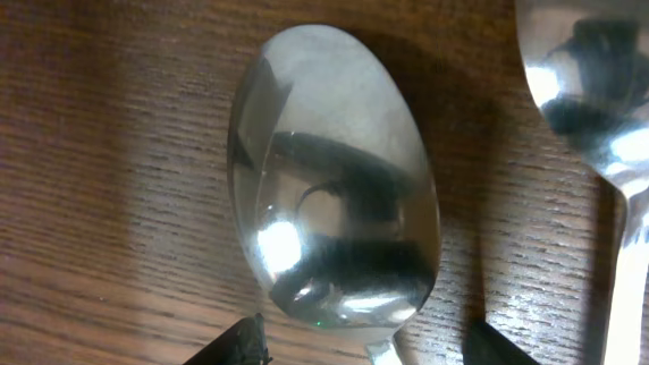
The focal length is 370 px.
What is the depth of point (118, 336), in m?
0.114
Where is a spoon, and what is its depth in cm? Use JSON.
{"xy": [331, 181], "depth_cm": 7.3}
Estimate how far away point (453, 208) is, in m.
0.083
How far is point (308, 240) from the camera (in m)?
0.076
